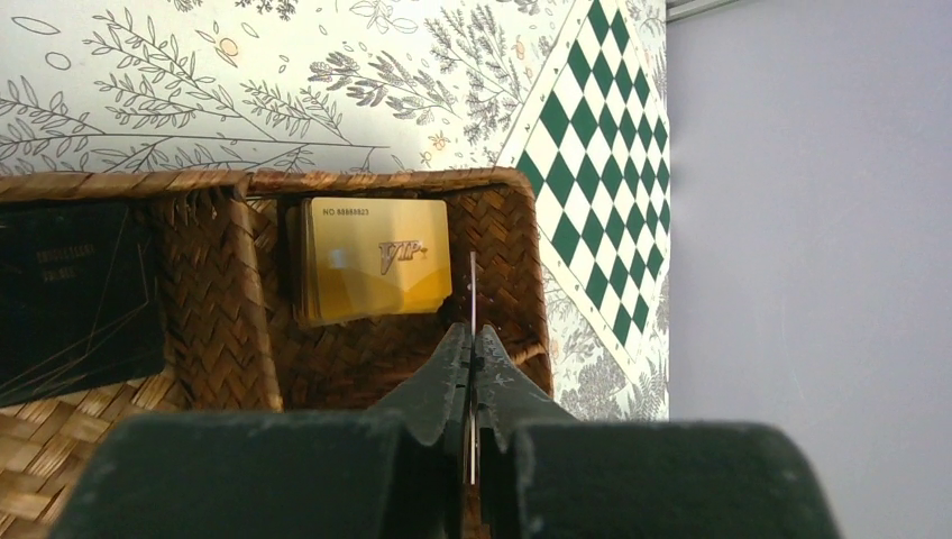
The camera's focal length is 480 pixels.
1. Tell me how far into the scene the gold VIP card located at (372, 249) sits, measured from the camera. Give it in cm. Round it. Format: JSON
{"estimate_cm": 23}
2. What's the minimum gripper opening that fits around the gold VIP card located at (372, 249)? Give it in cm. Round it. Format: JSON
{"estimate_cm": 6}
